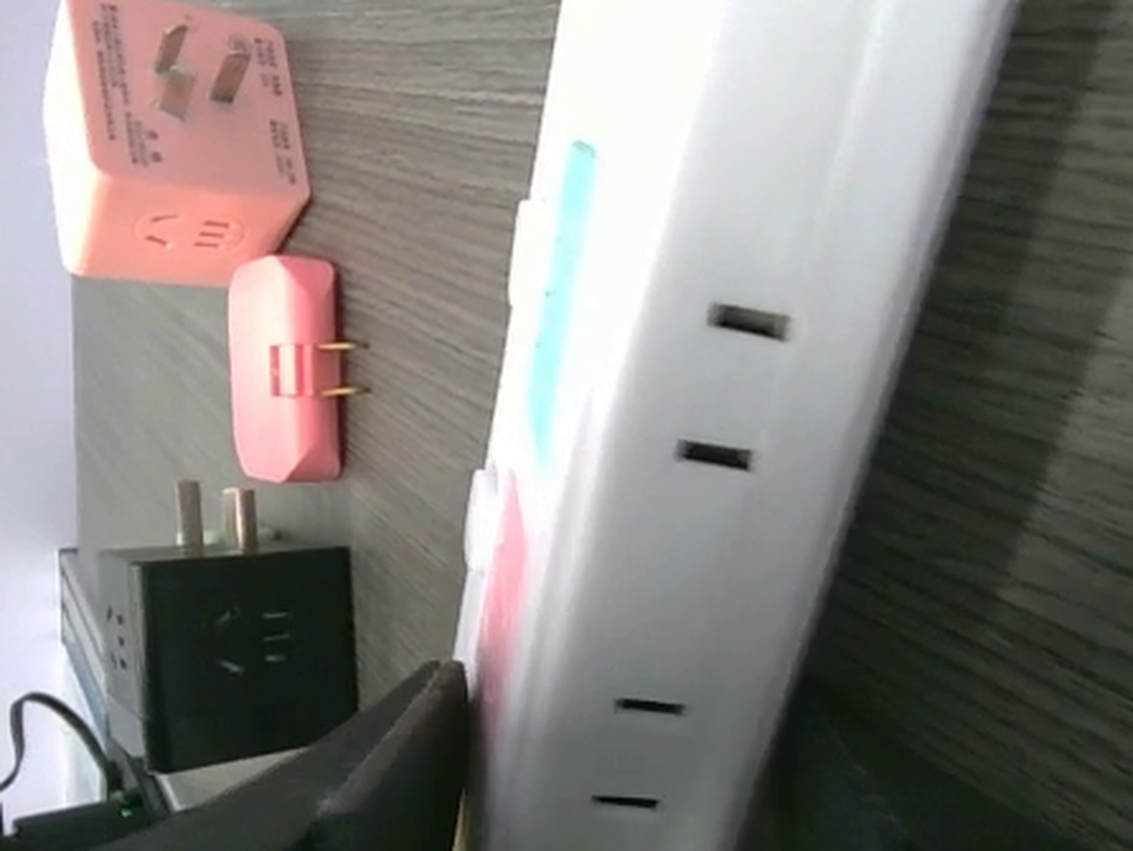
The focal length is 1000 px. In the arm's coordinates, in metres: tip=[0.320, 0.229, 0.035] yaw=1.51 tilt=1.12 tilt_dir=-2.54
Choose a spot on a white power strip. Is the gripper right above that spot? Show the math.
White power strip: at (755, 133)
Where the gripper would land: (738, 672)
Gap right in the image ≈ 0.051 m
Gap up in the image ≈ 0.062 m
Image right, in the arm's axes = (cos(yaw), sin(yaw)) = (cos(1.51), sin(1.51)) = (0.061, 0.998)
Image up, in the arm's axes = (-sin(yaw), cos(yaw)) = (-0.998, 0.061)
Move = gap right × image right + gap up × image up = 0.051 × (0.061, 0.998) + 0.062 × (-0.998, 0.061) = (-0.059, 0.055) m
Target = tip + move = (0.320, 0.229) + (-0.059, 0.055) = (0.261, 0.284) m
Distance to move = √((-0.059)² + 0.055²) = 0.081 m
Lined up (within 0.02 m)? 0.081 ≥ 0.02, so no
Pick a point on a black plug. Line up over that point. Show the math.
Black plug: at (232, 666)
Where the gripper would land: (738, 672)
Gap right in the image ≈ -0.165 m
Gap up in the image ≈ -0.019 m
Image right, in the arm's axes = (cos(yaw), sin(yaw)) = (cos(1.51), sin(1.51)) = (0.061, 0.998)
Image up, in the arm's axes = (-sin(yaw), cos(yaw)) = (-0.998, 0.061)
Move = gap right × image right + gap up × image up = -0.165 × (0.061, 0.998) + (-0.019) × (-0.998, 0.061) = (0.009, -0.166) m
Target = tip + move = (0.320, 0.229) + (0.009, -0.166) = (0.329, 0.063) m
Distance to move = √(0.009² + (-0.166)²) = 0.166 m
Lined up before moving (within 0.02 m)? 0.166 ≥ 0.02, so no
